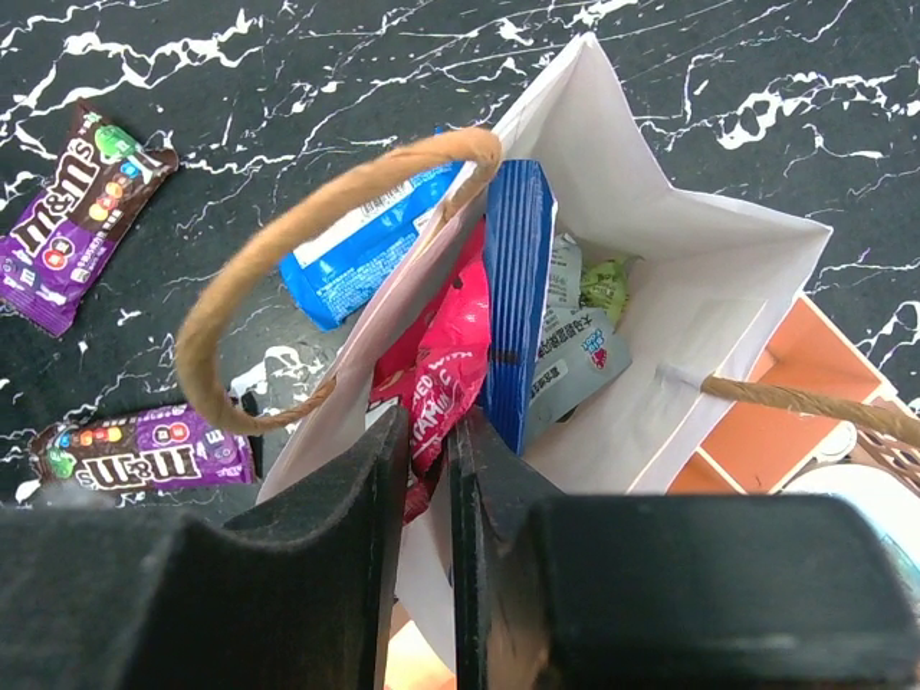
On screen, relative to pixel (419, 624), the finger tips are higher.
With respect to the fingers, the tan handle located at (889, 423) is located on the right.
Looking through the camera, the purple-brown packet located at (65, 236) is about 313 mm away.
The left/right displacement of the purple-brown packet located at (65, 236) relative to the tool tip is 211 mm to the left.
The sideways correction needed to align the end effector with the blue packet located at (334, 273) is 62 mm to the left.
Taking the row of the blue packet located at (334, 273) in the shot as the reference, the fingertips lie below it.
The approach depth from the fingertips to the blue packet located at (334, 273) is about 158 mm.
